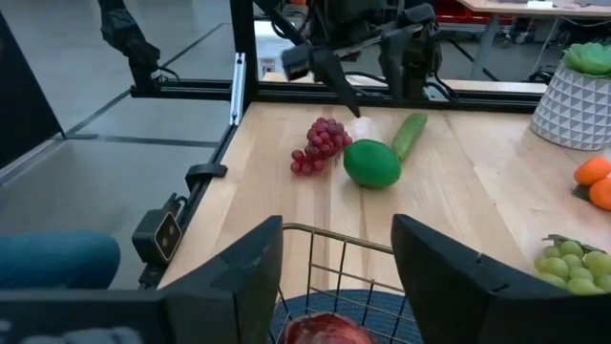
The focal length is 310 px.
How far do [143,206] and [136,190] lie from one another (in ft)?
0.495

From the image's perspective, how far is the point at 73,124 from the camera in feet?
7.416

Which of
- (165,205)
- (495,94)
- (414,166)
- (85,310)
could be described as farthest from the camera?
(495,94)

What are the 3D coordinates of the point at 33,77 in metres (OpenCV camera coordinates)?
(-1.700, -0.598, 1.906)

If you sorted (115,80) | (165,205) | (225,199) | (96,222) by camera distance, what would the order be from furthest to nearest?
(115,80) → (96,222) → (225,199) → (165,205)

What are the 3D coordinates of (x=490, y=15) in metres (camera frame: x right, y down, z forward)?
(1.469, -1.267, 2.450)

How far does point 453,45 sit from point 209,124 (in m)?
3.280

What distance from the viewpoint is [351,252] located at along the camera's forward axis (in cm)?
37.0

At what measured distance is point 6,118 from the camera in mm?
1768

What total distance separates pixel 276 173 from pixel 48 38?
16.243 ft

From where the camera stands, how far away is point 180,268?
0.350m

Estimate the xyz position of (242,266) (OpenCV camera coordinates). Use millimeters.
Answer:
(-14, 20, 68)

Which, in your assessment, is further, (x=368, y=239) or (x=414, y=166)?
(x=414, y=166)

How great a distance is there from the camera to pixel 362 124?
0.618m

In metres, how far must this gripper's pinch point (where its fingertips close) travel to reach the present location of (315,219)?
0.305

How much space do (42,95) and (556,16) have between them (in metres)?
3.460

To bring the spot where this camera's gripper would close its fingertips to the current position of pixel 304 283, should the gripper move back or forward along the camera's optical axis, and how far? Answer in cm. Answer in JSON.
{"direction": "forward", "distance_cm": 22.7}

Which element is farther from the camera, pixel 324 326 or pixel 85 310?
pixel 324 326

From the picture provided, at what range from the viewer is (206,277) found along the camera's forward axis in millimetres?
62

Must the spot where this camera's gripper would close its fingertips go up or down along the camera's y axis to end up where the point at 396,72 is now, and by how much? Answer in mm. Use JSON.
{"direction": "up", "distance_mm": 137}

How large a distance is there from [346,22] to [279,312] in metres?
0.316

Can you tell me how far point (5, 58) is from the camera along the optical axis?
1734 millimetres

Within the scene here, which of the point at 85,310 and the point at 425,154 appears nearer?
the point at 85,310

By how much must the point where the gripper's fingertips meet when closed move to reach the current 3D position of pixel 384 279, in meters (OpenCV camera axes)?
(0.075, 0.098, 0.231)

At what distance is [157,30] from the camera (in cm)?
400.3

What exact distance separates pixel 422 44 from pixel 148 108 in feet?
7.952

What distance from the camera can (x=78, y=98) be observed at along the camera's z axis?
2.595 m
